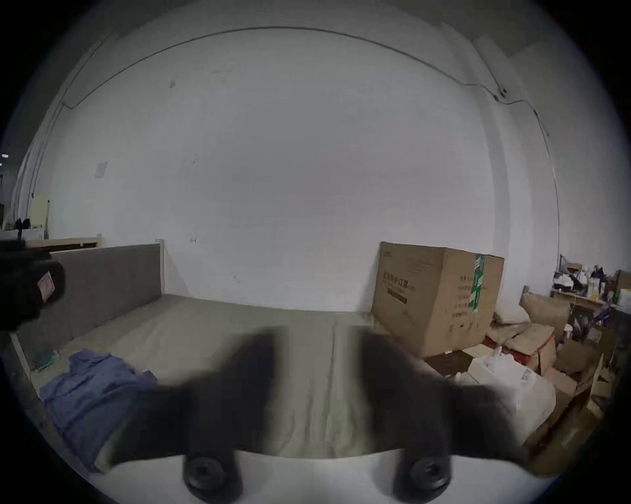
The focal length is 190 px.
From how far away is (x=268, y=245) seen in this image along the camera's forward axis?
1134 millimetres

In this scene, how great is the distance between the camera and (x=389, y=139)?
1.139 m

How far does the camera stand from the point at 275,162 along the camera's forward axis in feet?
3.571

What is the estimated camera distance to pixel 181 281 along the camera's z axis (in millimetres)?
1074

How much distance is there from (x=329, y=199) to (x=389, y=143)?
0.644 metres

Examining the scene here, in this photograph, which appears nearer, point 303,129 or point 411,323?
point 411,323

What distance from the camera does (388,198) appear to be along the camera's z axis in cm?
118.5

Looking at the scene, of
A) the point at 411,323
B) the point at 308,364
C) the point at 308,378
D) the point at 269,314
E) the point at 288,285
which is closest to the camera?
the point at 308,378

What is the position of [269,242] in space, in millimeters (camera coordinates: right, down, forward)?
(-282, -61, 1134)

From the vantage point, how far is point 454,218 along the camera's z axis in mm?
1247

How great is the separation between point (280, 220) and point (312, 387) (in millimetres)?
917

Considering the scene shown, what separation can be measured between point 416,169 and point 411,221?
40.8 centimetres

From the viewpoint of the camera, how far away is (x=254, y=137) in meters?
1.052

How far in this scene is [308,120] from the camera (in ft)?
3.534

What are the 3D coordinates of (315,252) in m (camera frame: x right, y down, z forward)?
(0.003, 0.002, 1.173)

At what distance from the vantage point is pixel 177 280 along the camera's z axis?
1069 millimetres

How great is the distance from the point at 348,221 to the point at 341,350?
2.539 ft

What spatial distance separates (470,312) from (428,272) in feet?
1.064

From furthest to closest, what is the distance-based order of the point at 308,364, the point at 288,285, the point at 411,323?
the point at 288,285, the point at 411,323, the point at 308,364

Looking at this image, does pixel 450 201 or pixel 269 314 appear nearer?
pixel 269 314

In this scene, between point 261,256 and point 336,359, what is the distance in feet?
2.458

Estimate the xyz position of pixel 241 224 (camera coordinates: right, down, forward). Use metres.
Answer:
(-0.466, -0.172, 1.102)

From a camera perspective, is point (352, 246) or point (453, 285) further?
point (352, 246)
